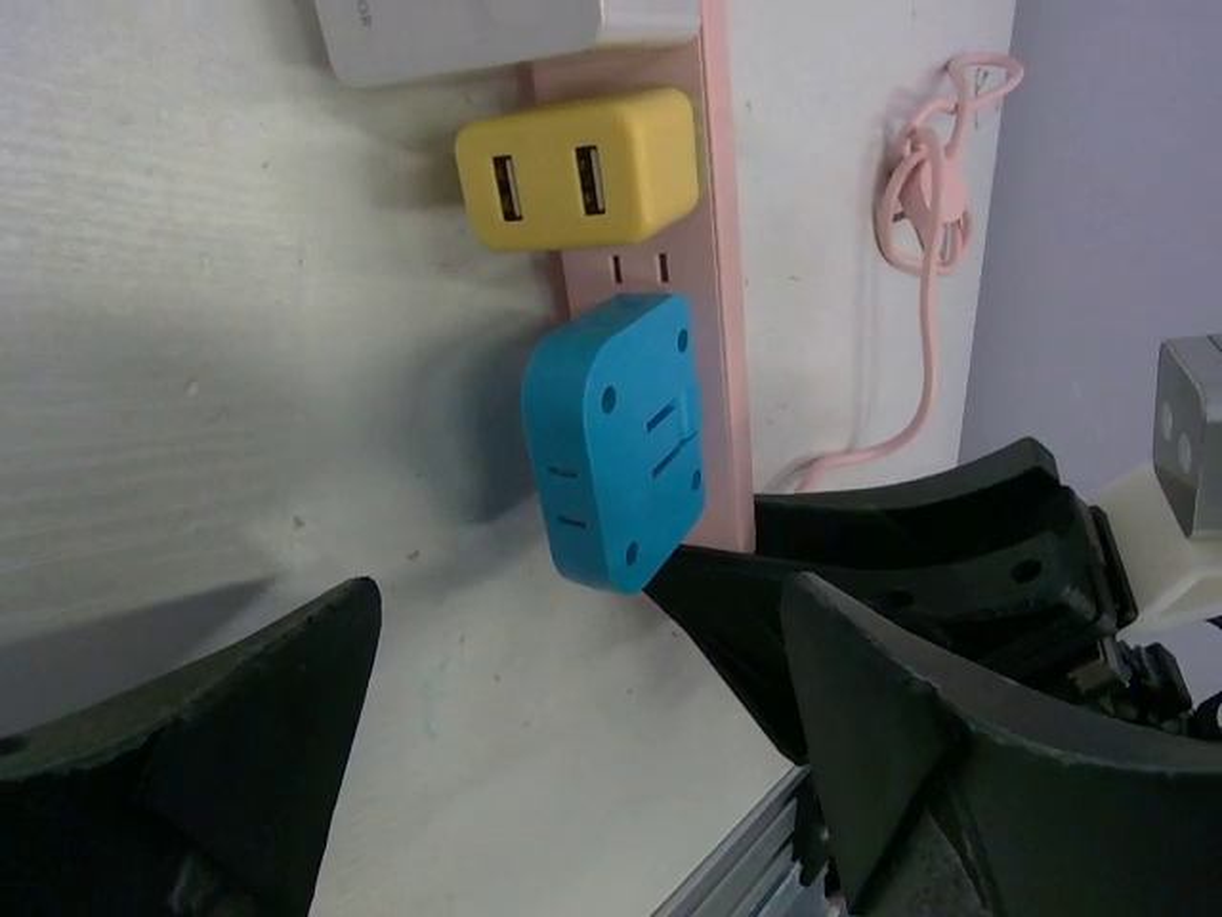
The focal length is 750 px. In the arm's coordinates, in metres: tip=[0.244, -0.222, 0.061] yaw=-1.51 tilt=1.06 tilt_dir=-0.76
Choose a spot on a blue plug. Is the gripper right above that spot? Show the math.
Blue plug: at (611, 440)
Going straight down, the gripper lands at: (410, 537)
Error right in the image: about 0.023 m
Error up in the image: about 0.026 m
Image right, in the arm's axes = (cos(yaw), sin(yaw)) = (cos(-1.51), sin(-1.51)) = (0.061, -0.998)
Image up, in the arm's axes = (-sin(yaw), cos(yaw)) = (0.998, 0.061)
Move = error right * image right + error up * image up = 0.023 * (0.061, -0.998) + 0.026 * (0.998, 0.061) = (0.027, -0.021) m
Goal = tip + move = (0.244, -0.222) + (0.027, -0.021) = (0.271, -0.243) m
Distance to move = sqrt(0.027^2 + (-0.021)^2) = 0.034 m
Lined up (within 0.02 m)? 0.034 >= 0.02, so no
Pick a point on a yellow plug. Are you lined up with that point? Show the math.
Yellow plug: at (575, 170)
Going straight down, the gripper lands at: (410, 537)
Error right in the image: about 0.006 m
Error up in the image: about 0.080 m
Image right, in the arm's axes = (cos(yaw), sin(yaw)) = (cos(-1.51), sin(-1.51)) = (0.061, -0.998)
Image up, in the arm's axes = (-sin(yaw), cos(yaw)) = (0.998, 0.061)
Move = error right * image right + error up * image up = 0.006 * (0.061, -0.998) + 0.080 * (0.998, 0.061) = (0.080, -0.001) m
Goal = tip + move = (0.244, -0.222) + (0.080, -0.001) = (0.324, -0.223) m
Distance to move = sqrt(0.080^2 + (-0.001)^2) = 0.080 m
Lined up (within 0.02 m)? 0.080 >= 0.02, so no
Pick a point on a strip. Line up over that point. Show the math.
Strip: at (716, 287)
Going straight down, the gripper lands at: (410, 537)
Error right in the image: about 0.059 m
Error up in the image: about 0.060 m
Image right, in the arm's axes = (cos(yaw), sin(yaw)) = (cos(-1.51), sin(-1.51)) = (0.061, -0.998)
Image up, in the arm's axes = (-sin(yaw), cos(yaw)) = (0.998, 0.061)
Move = error right * image right + error up * image up = 0.059 * (0.061, -0.998) + 0.060 * (0.998, 0.061) = (0.063, -0.055) m
Goal = tip + move = (0.244, -0.222) + (0.063, -0.055) = (0.307, -0.277) m
Distance to move = sqrt(0.063^2 + (-0.055)^2) = 0.084 m
Already lined up (within 0.02 m)? 0.084 >= 0.02, so no
